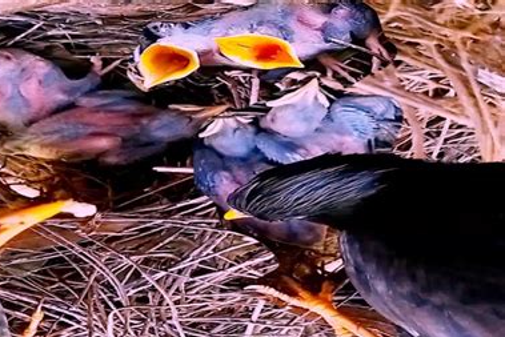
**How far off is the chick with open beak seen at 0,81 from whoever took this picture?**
Close to 52.4 cm.

